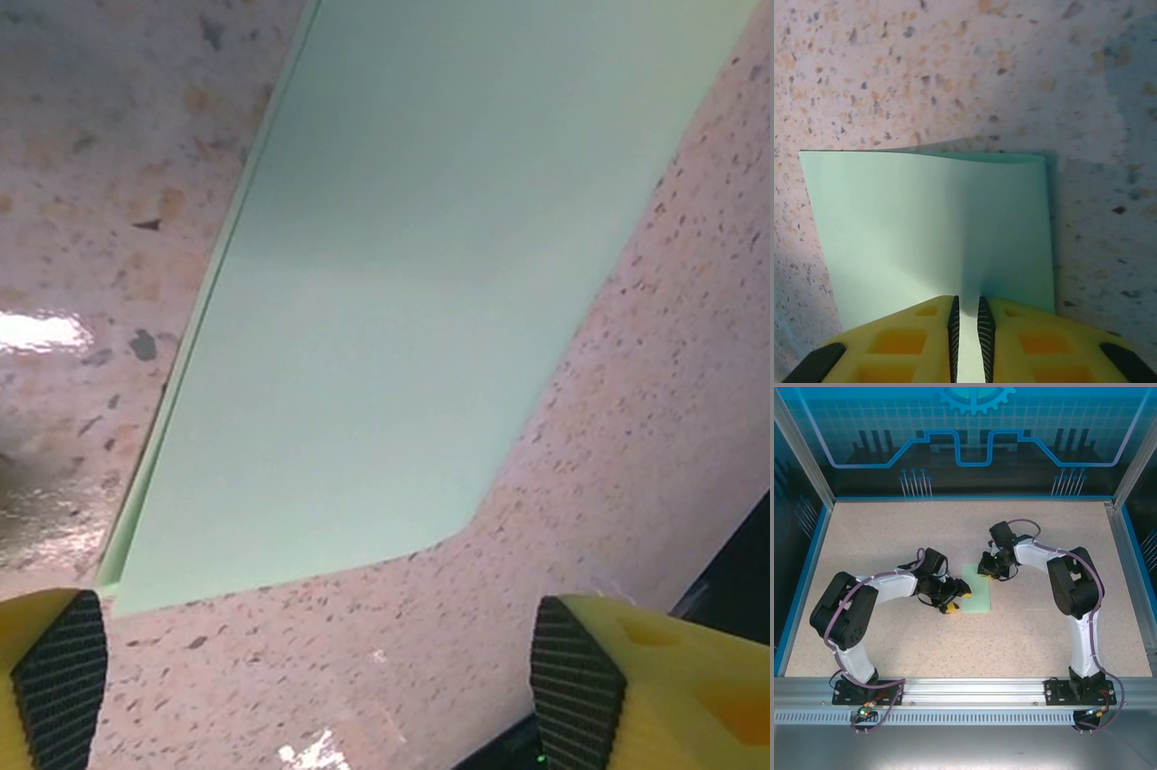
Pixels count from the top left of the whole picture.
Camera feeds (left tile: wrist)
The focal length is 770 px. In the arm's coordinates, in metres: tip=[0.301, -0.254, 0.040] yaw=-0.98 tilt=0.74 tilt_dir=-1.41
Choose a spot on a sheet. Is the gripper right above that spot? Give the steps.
Sheet: at (465, 230)
Where the gripper would land: (186, 473)
Offset right in the picture ≈ 0.053 m
Offset up in the picture ≈ 0.020 m
Picture right, in the arm's axes = (cos(yaw), sin(yaw)) = (cos(-0.98), sin(-0.98)) = (0.557, -0.830)
Picture up, in the arm's axes = (-sin(yaw), cos(yaw)) = (0.830, 0.557)
Move = offset right × picture right + offset up × picture up = 0.053 × (0.557, -0.830) + 0.020 × (0.830, 0.557) = (0.046, -0.033) m
New position = tip + move = (0.301, -0.254) + (0.046, -0.033) = (0.347, -0.287) m
Length of the move = √(0.046² + (-0.033)²) = 0.057 m
Lined up (within 0.02 m)? 0.057 ≥ 0.02, so no
